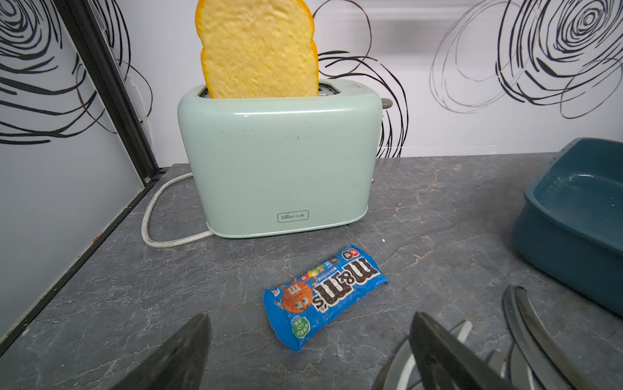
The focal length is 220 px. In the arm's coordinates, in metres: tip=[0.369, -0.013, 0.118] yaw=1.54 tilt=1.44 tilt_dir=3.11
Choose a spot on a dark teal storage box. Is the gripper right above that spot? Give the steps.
Dark teal storage box: at (568, 233)
Where the gripper would land: below the image
Offset right in the image: about 0.253 m
Offset up in the image: about 0.107 m
Image right, in the arm's axes = (cos(yaw), sin(yaw)) = (cos(1.54), sin(1.54)) = (0.031, 1.000)
Image up, in the arm's axes = (-sin(yaw), cos(yaw)) = (-1.000, 0.031)
Move = offset right * image right + offset up * image up = 0.253 * (0.031, 1.000) + 0.107 * (-1.000, 0.031) = (-0.099, 0.256) m
Goal = tip + move = (0.369, -0.013) + (-0.099, 0.256) = (0.270, 0.243) m
Length of the move = sqrt((-0.099)^2 + 0.256^2) = 0.274 m
Lined up (within 0.02 m)? 0.274 >= 0.02, so no
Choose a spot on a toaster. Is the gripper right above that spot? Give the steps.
Toaster: at (282, 156)
Where the gripper would land: below the image
Offset right in the image: about -0.029 m
Offset up in the image: about 0.156 m
Image right, in the arm's axes = (cos(yaw), sin(yaw)) = (cos(1.54), sin(1.54)) = (0.031, 1.000)
Image up, in the arm's axes = (-sin(yaw), cos(yaw)) = (-1.000, 0.031)
Move = offset right * image right + offset up * image up = -0.029 * (0.031, 1.000) + 0.156 * (-1.000, 0.031) = (-0.157, -0.024) m
Goal = tip + move = (0.369, -0.013) + (-0.157, -0.024) = (0.212, -0.037) m
Length of the move = sqrt((-0.157)^2 + (-0.024)^2) = 0.159 m
Lined up (within 0.02 m)? 0.159 >= 0.02, so no
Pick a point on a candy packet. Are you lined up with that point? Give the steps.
Candy packet: at (306, 302)
Where the gripper would land: below the image
Offset right in the image: about -0.002 m
Offset up in the image: about 0.069 m
Image right, in the arm's axes = (cos(yaw), sin(yaw)) = (cos(1.54), sin(1.54)) = (0.031, 1.000)
Image up, in the arm's axes = (-sin(yaw), cos(yaw)) = (-1.000, 0.031)
Move = offset right * image right + offset up * image up = -0.002 * (0.031, 1.000) + 0.069 * (-1.000, 0.031) = (-0.069, 0.000) m
Goal = tip + move = (0.369, -0.013) + (-0.069, 0.000) = (0.300, -0.013) m
Length of the move = sqrt((-0.069)^2 + 0.000^2) = 0.069 m
Lined up (within 0.02 m)? 0.069 >= 0.02, so no
